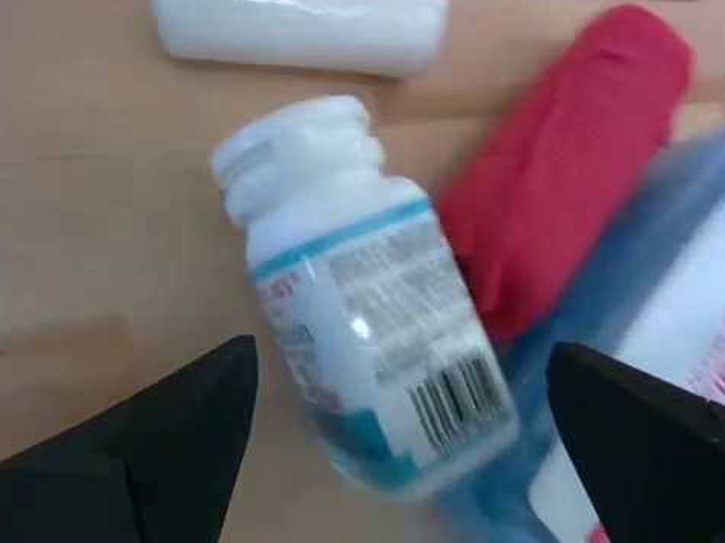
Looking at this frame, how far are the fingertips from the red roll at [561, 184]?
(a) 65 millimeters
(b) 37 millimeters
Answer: a
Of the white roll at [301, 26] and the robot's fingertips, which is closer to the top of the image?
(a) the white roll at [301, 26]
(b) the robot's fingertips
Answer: a
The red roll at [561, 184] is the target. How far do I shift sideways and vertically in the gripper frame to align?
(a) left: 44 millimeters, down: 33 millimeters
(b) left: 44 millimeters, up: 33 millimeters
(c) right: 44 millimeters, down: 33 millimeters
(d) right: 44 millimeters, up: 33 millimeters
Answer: d
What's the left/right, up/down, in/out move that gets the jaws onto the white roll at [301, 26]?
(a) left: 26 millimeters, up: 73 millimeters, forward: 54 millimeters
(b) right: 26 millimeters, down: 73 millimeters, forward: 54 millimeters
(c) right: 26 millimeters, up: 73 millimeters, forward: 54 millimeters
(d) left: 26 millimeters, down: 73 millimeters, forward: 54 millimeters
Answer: a
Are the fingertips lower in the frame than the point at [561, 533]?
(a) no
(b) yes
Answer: a
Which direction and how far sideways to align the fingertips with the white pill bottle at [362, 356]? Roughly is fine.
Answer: left: 9 millimeters
